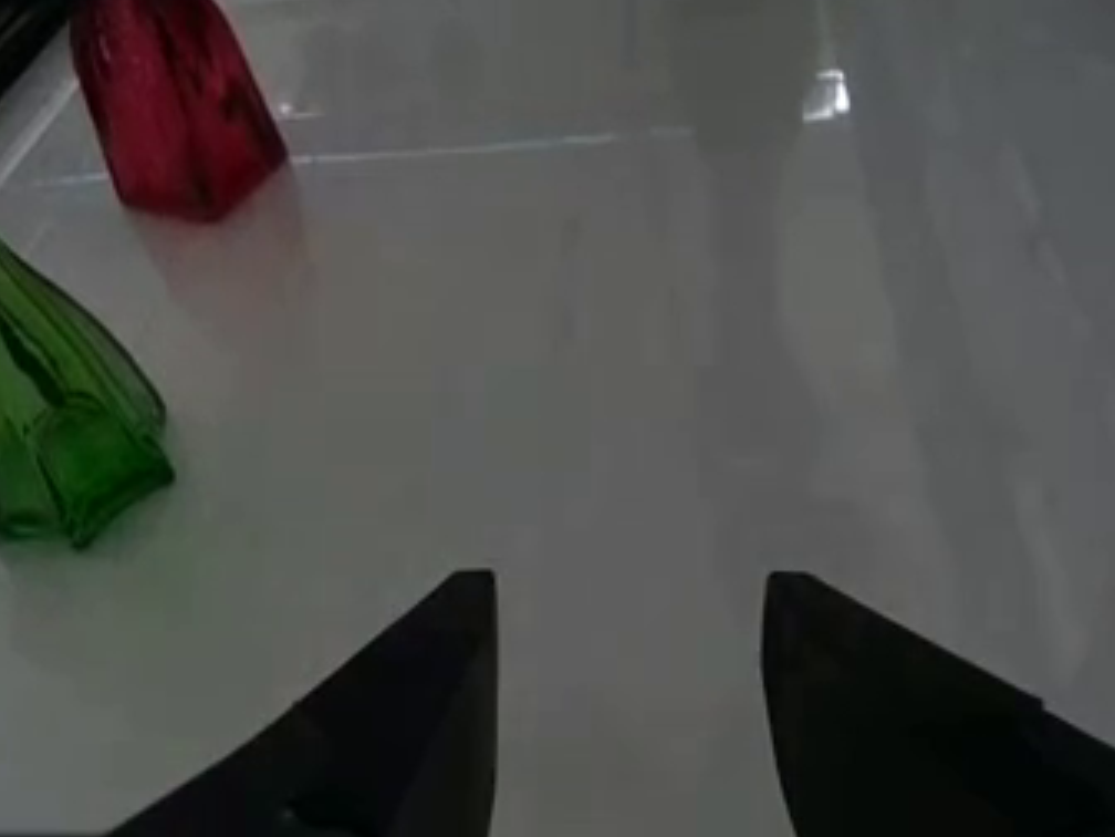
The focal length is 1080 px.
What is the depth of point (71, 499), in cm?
29.6
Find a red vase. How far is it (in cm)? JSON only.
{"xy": [194, 147], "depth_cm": 39.8}
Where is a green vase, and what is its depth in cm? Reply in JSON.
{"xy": [41, 400], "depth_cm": 28.8}
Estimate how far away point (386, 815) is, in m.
0.060
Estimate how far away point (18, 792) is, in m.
0.253
